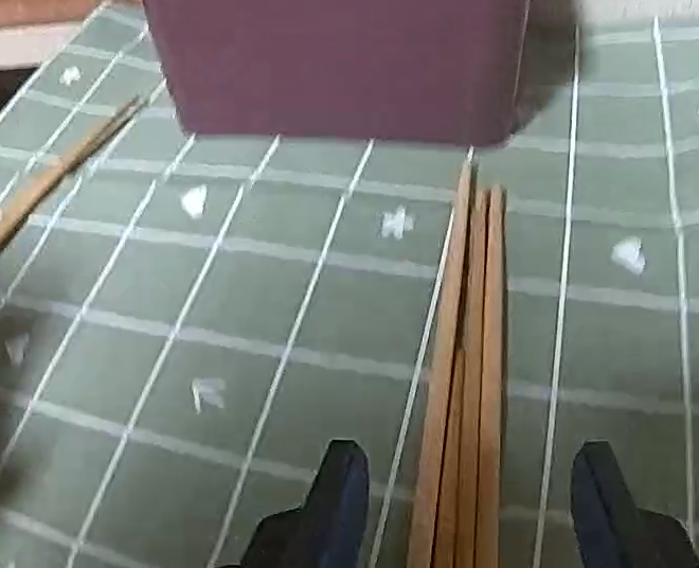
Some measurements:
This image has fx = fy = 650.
est. distance the green checked cloth at (x=217, y=313) to the purple utensil holder at (x=344, y=37): 13.2 cm
est. distance the point at (x=114, y=244) to the point at (x=261, y=143): 9.2 cm
est. distance the point at (x=556, y=130) to the point at (x=441, y=549): 22.2 cm
est. distance the point at (x=141, y=441) to the point at (x=45, y=215): 15.4 cm
distance from camera to the purple utensil holder at (x=344, y=37): 27.8 cm
the green checked cloth at (x=217, y=313) range from camera: 26.1 cm
